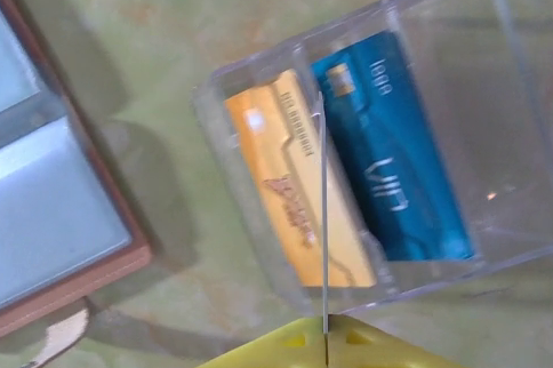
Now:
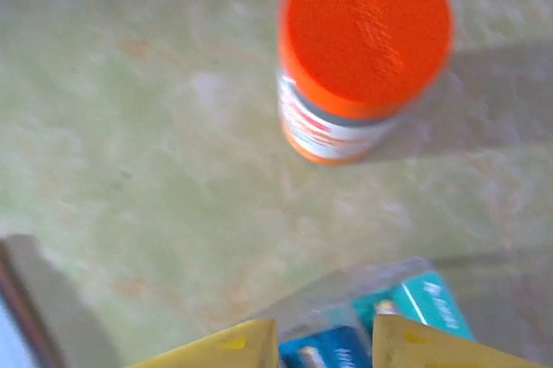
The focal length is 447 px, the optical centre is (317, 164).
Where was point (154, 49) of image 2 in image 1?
out of view
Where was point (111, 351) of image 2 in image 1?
[118, 79]
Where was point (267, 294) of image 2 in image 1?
[287, 37]
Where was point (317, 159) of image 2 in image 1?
out of view
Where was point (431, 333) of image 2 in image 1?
on the gripper
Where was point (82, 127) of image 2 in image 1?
out of view
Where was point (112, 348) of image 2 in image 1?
[119, 75]
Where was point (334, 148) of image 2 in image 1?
out of view
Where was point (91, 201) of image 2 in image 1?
out of view
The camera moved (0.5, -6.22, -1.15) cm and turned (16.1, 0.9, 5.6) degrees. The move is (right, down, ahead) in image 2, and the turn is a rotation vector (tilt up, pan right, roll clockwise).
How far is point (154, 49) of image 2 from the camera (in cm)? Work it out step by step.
In image 1: out of view, so can't triangulate
Estimated depth ≈ 23.6 cm
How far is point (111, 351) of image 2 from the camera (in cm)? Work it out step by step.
In image 1: (118, 79)
Lens distortion: small
Corrected for the turn = (118, 79) rotated by (-16.1, -0.9, -5.6) degrees = (110, 226)
Disparity in y = 226 - 351 = -125 px
Pixels from centre = 226 - 164 = 62 px
Depth = (focal length × move down - pixels from centre × move ahead) / disparity = (447 × (-6.22) - 62 × (-1.15)) / (-125) = (-2780.34 - (-71.3)) / (-125) = -2709.04 / (-125) = 21.7 cm
